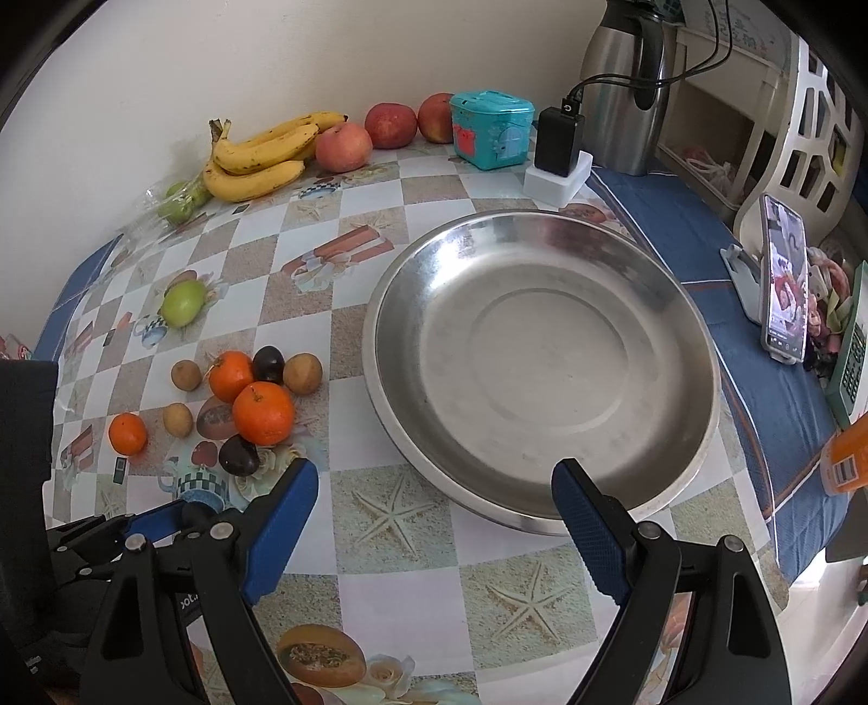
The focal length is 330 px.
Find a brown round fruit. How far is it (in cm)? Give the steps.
Position in the image: (302, 370)
Opposite edges: (302, 353), (302, 395)
Span in the image = 395 - 353 = 42 px
True span: about 2.6 cm
Distance from the camera = focal length * true span / span in the image = 330 * 2.6 / 42 = 20.4 cm
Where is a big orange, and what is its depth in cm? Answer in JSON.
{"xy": [263, 412], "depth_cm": 17.1}
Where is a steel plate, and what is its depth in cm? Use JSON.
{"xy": [525, 341], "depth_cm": 21.7}
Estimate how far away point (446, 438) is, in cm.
18.4
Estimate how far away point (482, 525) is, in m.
0.163
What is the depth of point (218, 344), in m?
0.238
